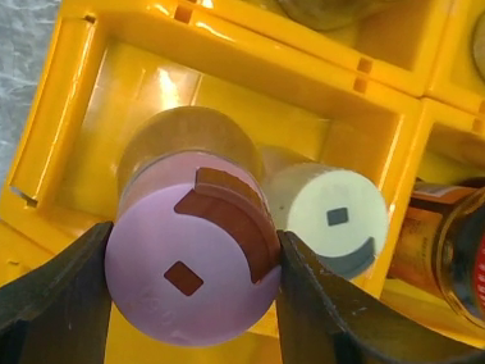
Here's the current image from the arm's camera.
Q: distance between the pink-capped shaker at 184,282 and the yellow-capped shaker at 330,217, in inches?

Around 3.6 inches.

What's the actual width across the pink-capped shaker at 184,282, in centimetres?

Around 4.1 centimetres.

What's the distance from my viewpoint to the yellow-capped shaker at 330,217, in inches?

Around 8.0 inches.

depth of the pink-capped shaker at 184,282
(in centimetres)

Around 12.9 centimetres.

